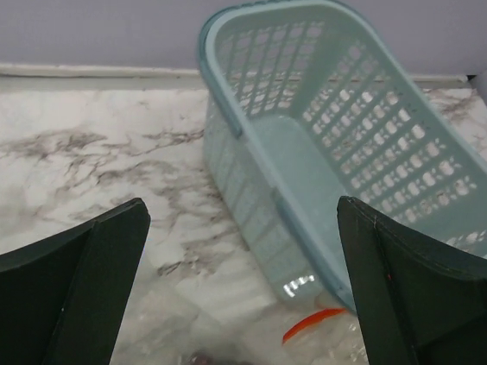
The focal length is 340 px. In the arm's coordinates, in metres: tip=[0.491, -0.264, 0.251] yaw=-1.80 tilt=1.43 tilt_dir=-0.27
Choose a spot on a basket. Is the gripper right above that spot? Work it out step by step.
Basket: at (318, 118)
Where the gripper would land: (186, 298)
Error right in the picture ≈ 0.147 m
Error up in the picture ≈ 0.227 m
Picture right, in the arm's axes = (cos(yaw), sin(yaw)) = (cos(-1.80), sin(-1.80)) = (-0.227, -0.974)
Picture up, in the arm's axes = (-sin(yaw), cos(yaw)) = (0.974, -0.227)
Move = error right × picture right + error up × picture up = 0.147 × (-0.227, -0.974) + 0.227 × (0.974, -0.227) = (0.188, -0.195) m
Goal = tip + move = (0.491, -0.264) + (0.188, -0.195) = (0.679, -0.459) m
Length of the move = √(0.188² + (-0.195)²) = 0.271 m
Lined up (within 0.02 m)? 0.271 ≥ 0.02, so no
